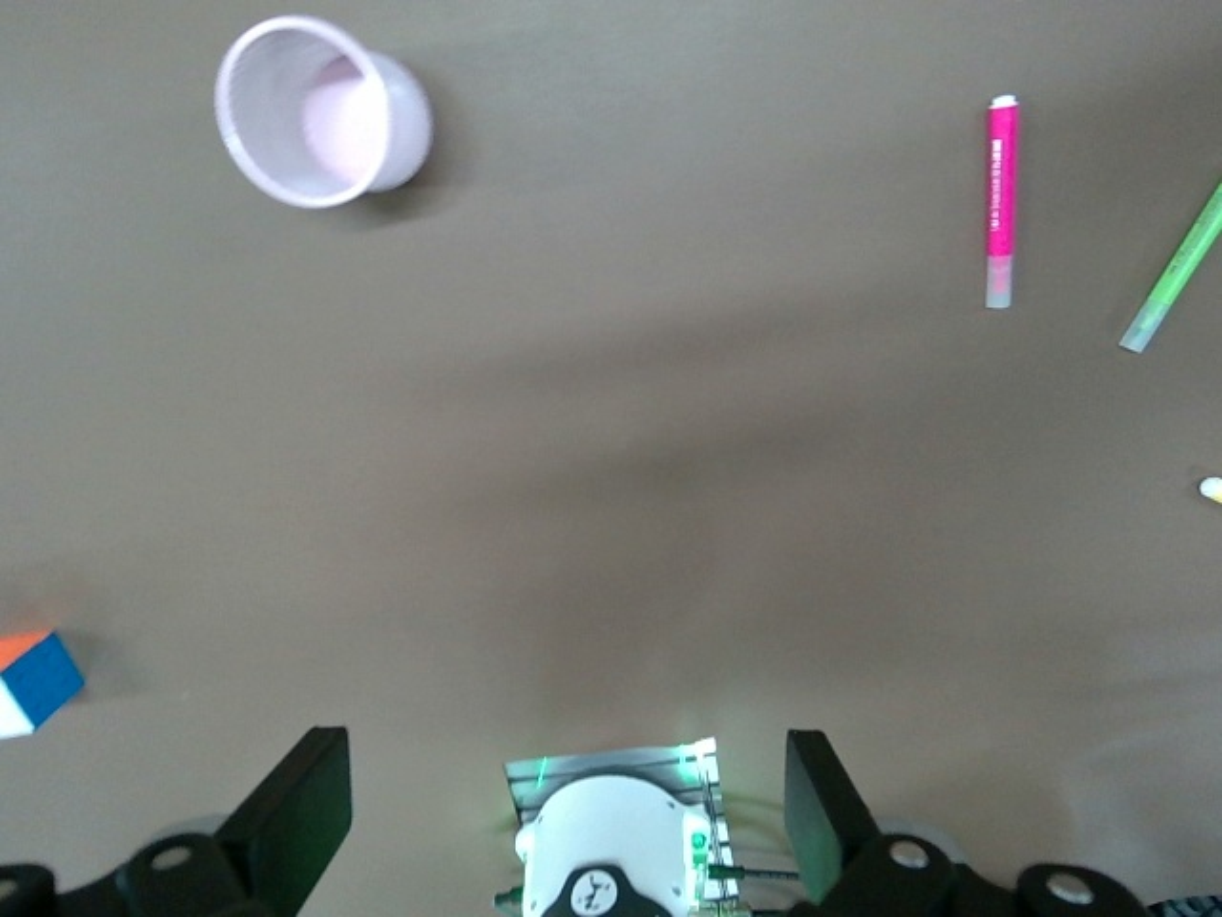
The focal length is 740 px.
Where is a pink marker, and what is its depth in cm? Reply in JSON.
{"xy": [1003, 113], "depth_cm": 45.6}
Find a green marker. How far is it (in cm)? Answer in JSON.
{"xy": [1148, 323], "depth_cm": 50.7}
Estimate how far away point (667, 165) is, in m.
0.478
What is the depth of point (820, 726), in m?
0.661
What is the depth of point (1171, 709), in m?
0.646
